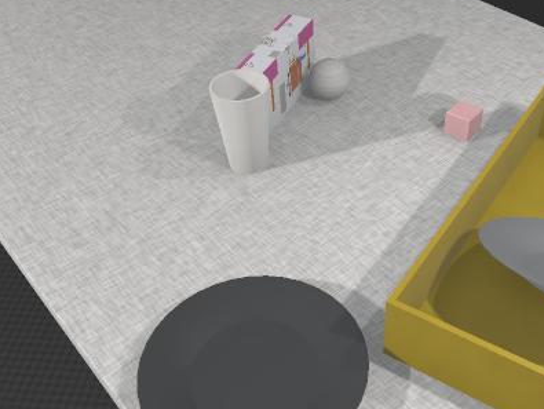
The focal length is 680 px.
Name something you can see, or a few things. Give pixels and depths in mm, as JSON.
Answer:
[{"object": "plate", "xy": [252, 373], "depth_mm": 623}, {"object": "ball", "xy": [329, 79], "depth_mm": 909}, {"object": "cube", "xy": [463, 120], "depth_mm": 839}]

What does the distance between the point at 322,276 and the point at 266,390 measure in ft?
0.48

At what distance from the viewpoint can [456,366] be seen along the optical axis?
0.58 m

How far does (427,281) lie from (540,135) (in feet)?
1.05

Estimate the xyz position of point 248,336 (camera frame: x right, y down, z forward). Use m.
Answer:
(-0.022, 0.127, 0.655)

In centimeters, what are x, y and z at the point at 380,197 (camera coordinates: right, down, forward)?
(12.7, -0.8, 79.2)

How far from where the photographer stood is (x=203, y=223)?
0.78 m

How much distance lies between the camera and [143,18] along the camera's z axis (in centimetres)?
116.7

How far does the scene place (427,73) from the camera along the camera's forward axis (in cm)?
98.2

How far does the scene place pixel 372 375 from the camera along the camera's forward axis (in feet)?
2.02

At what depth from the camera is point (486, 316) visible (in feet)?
2.13

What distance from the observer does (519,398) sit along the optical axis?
55.0 centimetres

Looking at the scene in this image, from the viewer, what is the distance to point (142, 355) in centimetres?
63.1
